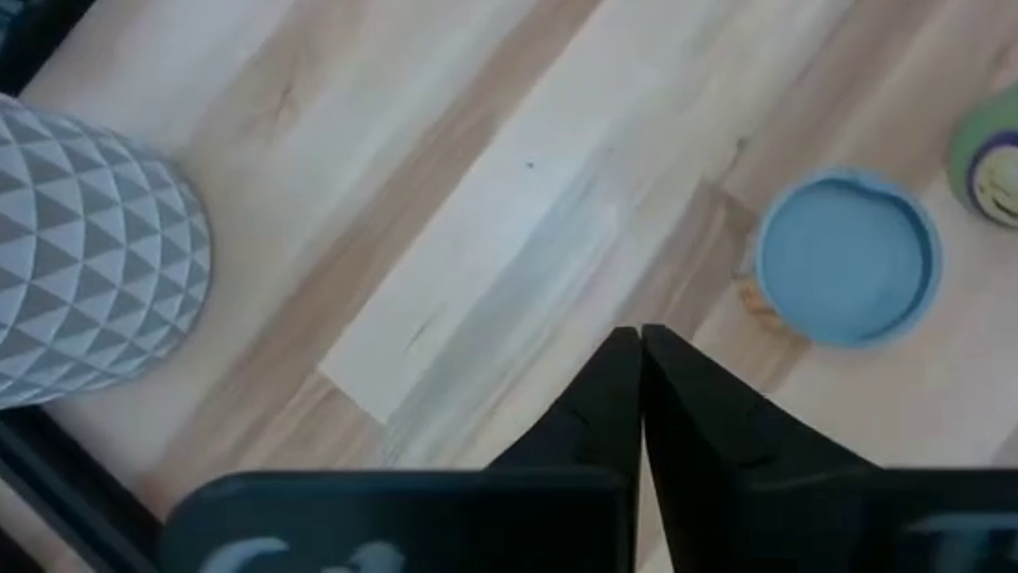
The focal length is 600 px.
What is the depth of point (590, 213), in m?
0.282
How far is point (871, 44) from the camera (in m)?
0.278
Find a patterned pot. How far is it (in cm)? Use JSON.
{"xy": [96, 217], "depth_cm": 23.2}
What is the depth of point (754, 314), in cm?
26.4
